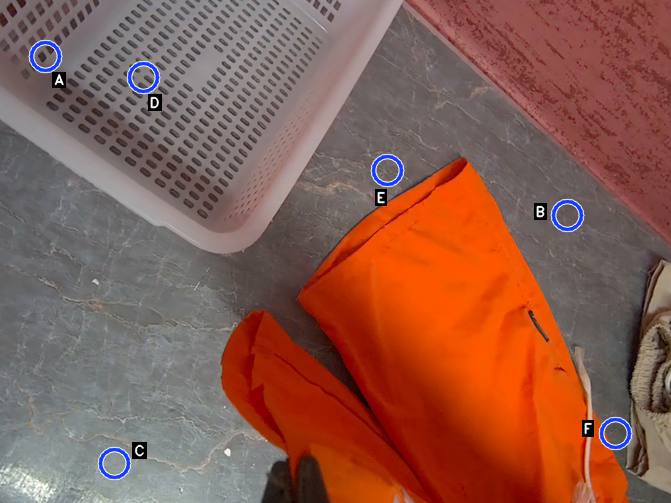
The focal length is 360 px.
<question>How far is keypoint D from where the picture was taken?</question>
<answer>35.0 centimeters</answer>
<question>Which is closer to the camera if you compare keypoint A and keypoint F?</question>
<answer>keypoint A</answer>
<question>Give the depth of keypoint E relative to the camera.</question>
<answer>46.2 centimeters</answer>
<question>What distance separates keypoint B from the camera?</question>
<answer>58.1 centimeters</answer>
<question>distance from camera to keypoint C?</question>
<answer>28.3 centimeters</answer>
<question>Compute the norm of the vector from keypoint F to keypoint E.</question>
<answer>46.2 centimeters</answer>
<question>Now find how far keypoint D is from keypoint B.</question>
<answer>58.5 centimeters</answer>
